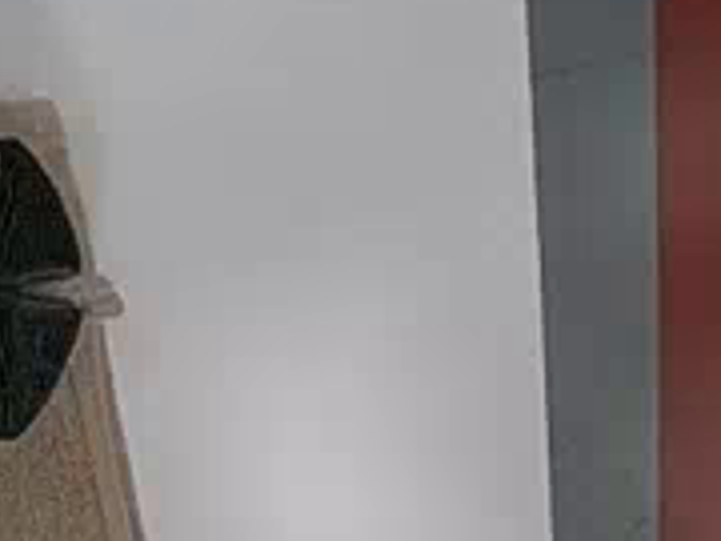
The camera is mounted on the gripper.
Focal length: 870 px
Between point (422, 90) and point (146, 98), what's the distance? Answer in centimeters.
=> 11.6
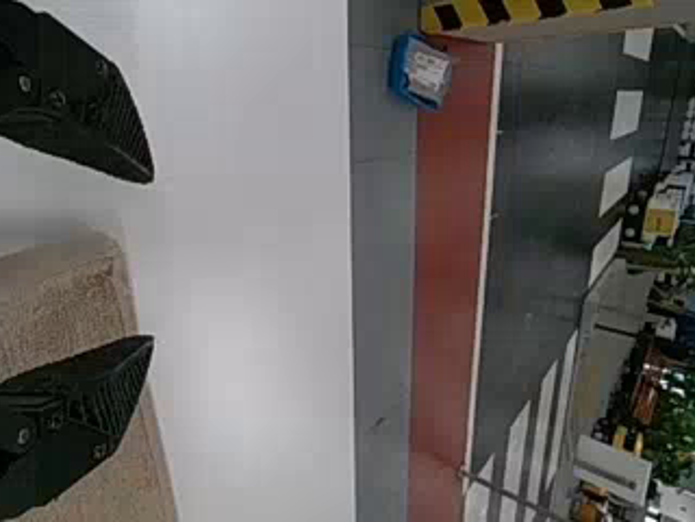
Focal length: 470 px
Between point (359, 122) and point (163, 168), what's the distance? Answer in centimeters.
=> 153.7
